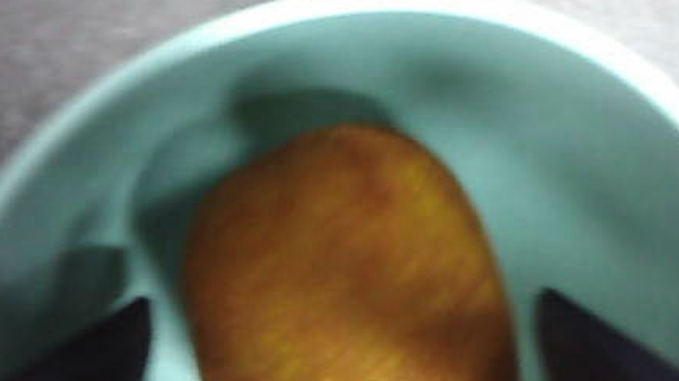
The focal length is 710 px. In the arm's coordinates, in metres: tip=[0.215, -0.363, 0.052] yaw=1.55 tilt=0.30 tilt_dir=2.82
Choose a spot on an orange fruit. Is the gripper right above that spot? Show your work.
Orange fruit: at (350, 321)
Spot straight below the gripper: (354, 312)
Offset right in the picture ≈ -0.003 m
Offset up in the picture ≈ 0.006 m
Picture right, in the arm's axes = (cos(yaw), sin(yaw)) = (cos(1.55), sin(1.55)) = (0.021, 1.000)
Picture up, in the arm's axes = (-sin(yaw), cos(yaw)) = (-1.000, 0.021)
Move = offset right × picture right + offset up × picture up = -0.003 × (0.021, 1.000) + 0.006 × (-1.000, 0.021) = (-0.006, -0.003) m
New position = tip + move = (0.215, -0.363) + (-0.006, -0.003) = (0.209, -0.366) m
Length of the move = √((-0.006)² + (-0.003)²) = 0.007 m
Lined up (within 0.02 m)? 0.007 < 0.02, so yes
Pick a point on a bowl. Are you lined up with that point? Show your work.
Bowl: at (653, 172)
Spot straight below the gripper: (354, 312)
Offset right in the picture ≈ 0.043 m
Offset up in the picture ≈ 0.026 m
Picture right, in the arm's axes = (cos(yaw), sin(yaw)) = (cos(1.55), sin(1.55)) = (0.021, 1.000)
Picture up, in the arm's axes = (-sin(yaw), cos(yaw)) = (-1.000, 0.021)
Move = offset right × picture right + offset up × picture up = 0.043 × (0.021, 1.000) + 0.026 × (-1.000, 0.021) = (-0.025, 0.044) m
New position = tip + move = (0.215, -0.363) + (-0.025, 0.044) = (0.190, -0.319) m
Length of the move = √((-0.025)² + 0.044²) = 0.051 m
Lined up (within 0.02 m)? 0.051 ≥ 0.02, so no
